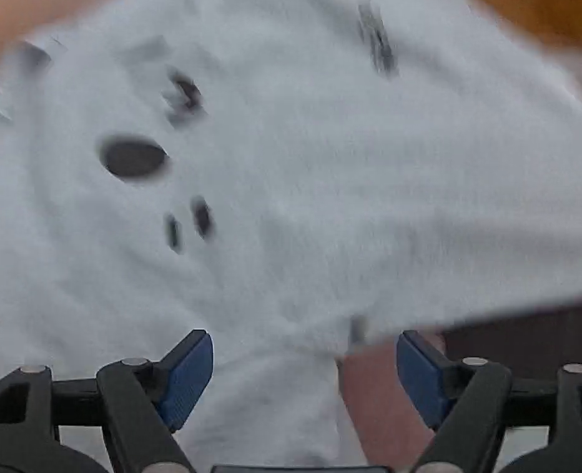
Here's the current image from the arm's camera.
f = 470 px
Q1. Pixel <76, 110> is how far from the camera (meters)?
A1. 0.314m

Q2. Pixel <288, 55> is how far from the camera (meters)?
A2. 0.373m

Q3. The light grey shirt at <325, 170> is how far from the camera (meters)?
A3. 0.299m

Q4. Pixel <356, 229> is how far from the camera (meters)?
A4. 0.271m

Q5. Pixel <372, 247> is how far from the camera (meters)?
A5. 0.265m

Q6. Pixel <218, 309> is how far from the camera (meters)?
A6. 0.236m

